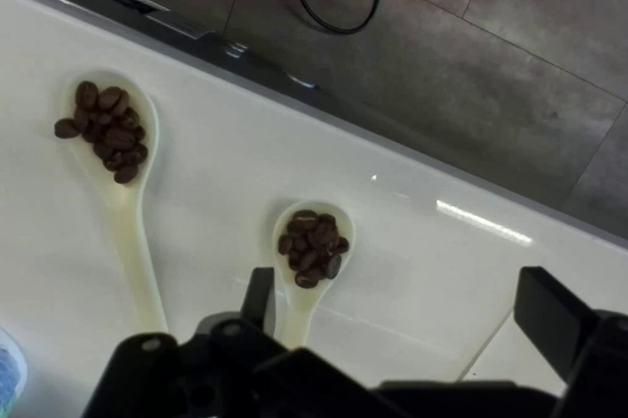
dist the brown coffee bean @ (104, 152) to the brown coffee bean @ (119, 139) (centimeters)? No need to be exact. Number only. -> 1
